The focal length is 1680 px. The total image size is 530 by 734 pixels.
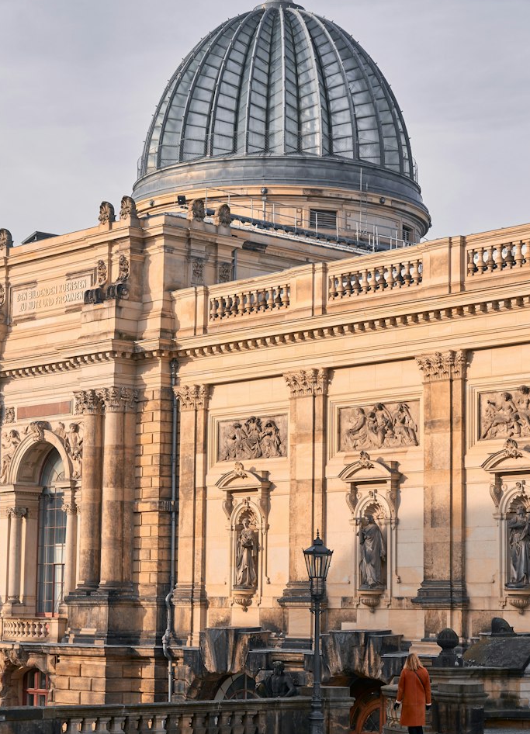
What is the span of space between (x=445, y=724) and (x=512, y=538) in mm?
14418

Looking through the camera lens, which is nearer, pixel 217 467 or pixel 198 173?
pixel 217 467

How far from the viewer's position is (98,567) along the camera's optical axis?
161 ft

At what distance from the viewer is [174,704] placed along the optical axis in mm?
21353

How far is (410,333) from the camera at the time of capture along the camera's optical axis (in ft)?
138

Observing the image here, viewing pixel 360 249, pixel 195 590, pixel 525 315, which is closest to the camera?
pixel 525 315

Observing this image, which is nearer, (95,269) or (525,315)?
(525,315)

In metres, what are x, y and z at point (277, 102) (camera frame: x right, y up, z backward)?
(0.48, 10.17, -64.42)

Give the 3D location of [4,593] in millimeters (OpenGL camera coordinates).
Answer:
(-8137, -7057, -52602)

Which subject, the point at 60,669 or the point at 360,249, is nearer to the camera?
the point at 60,669

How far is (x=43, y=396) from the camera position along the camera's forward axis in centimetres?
5196

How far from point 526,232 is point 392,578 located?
30.7 feet

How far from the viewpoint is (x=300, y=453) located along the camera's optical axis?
44715 mm

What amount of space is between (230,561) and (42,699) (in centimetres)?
862

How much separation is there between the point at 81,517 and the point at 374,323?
1200 centimetres

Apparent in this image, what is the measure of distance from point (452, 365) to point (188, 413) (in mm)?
10232

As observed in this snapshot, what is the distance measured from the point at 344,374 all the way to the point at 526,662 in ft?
51.8

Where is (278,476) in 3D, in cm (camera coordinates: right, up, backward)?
(38, -298, -4567)

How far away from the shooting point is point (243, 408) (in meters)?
47.0

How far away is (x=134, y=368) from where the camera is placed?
49.4 metres

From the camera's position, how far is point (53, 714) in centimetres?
1926

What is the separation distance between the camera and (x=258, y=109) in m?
64.3

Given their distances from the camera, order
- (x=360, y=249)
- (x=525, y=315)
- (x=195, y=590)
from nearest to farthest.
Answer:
(x=525, y=315), (x=195, y=590), (x=360, y=249)
